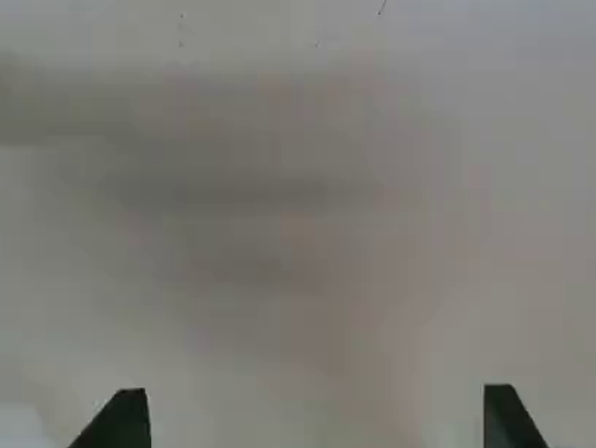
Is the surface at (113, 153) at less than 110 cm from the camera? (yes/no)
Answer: yes
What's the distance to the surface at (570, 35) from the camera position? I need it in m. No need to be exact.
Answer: 0.49 m
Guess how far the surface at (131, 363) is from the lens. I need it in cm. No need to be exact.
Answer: 71 cm
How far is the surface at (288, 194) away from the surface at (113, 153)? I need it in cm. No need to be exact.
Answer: 19 cm
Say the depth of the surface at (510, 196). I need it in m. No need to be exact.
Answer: 0.55 m
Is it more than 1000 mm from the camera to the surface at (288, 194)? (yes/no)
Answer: no
